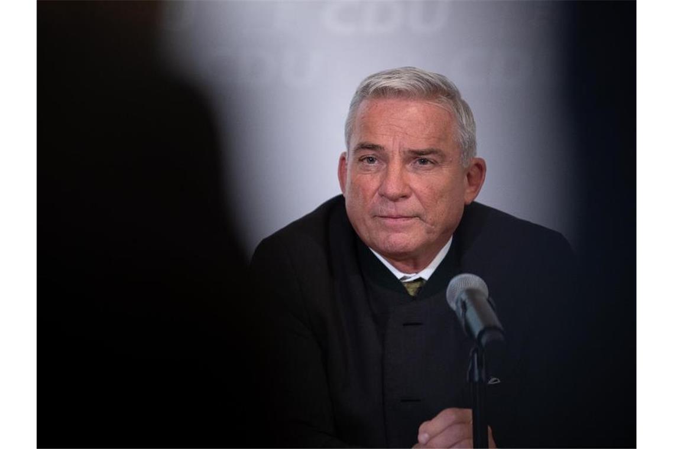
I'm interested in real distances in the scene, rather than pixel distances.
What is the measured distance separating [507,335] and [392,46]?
966 mm

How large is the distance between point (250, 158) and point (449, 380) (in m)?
0.93

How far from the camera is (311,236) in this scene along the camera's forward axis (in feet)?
19.7

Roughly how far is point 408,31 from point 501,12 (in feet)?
0.96

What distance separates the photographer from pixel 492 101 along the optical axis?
19.6 feet

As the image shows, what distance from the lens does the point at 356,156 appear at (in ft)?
19.2

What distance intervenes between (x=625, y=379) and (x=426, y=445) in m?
0.68

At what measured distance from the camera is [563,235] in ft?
19.8

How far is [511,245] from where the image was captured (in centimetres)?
599

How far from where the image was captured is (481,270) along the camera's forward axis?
19.5ft

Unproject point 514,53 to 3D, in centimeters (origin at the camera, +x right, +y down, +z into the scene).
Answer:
(55, -53, 600)

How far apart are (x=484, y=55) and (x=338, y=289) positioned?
0.85 meters

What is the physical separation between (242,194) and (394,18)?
2.38 feet

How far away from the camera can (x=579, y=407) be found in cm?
604

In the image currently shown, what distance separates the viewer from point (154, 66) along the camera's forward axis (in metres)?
6.10

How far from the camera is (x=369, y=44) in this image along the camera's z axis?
5996mm

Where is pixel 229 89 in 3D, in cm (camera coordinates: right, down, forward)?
(-34, -42, 604)

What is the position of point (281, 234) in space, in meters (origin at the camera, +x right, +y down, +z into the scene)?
(-0.17, 0.03, 6.03)
